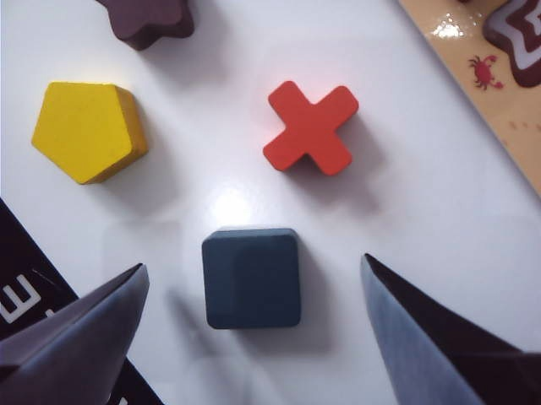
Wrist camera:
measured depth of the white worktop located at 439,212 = 136 millimetres
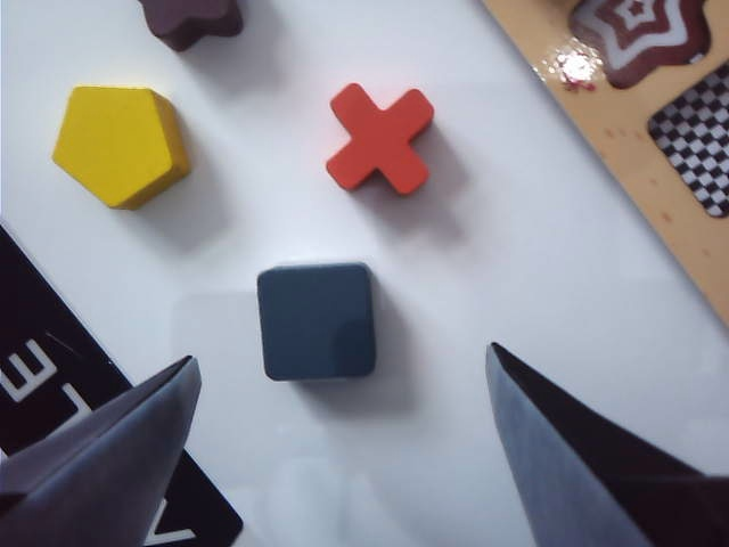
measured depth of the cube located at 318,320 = 149 millimetres
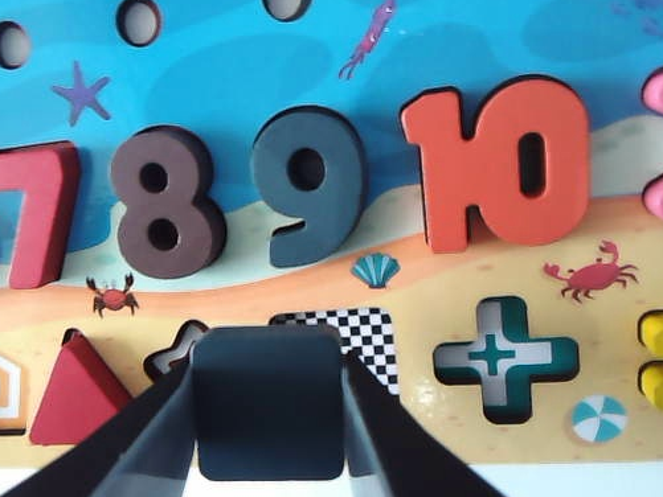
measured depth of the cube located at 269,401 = 116 millimetres
